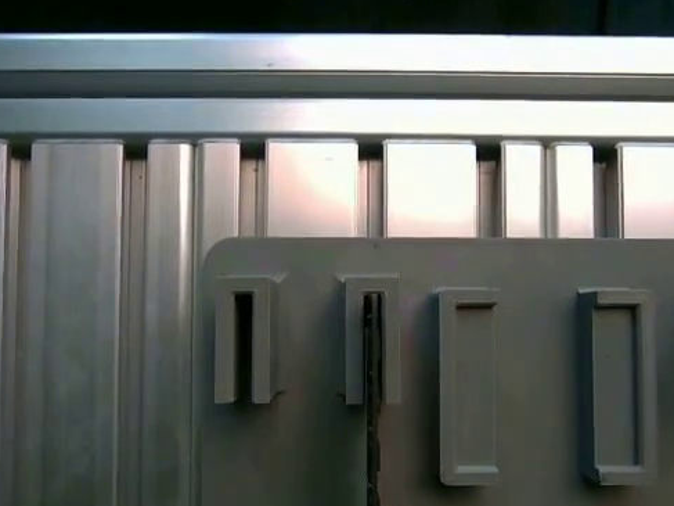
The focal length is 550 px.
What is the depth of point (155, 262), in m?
0.180
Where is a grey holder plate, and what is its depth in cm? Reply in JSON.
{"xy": [548, 362], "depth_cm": 17.4}
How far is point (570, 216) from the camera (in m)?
0.183
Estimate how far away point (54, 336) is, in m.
0.179
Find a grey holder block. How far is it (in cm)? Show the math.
Location: (619, 362)
Endpoints: (615, 289), (620, 485)
Apparent span = √((620 - 615)² + (485 - 289)²) = 196 px
Real span ≈ 5.8 cm
Depth = focal length × real span / apparent span = 550 × 5.8 / 196 = 16.3 cm
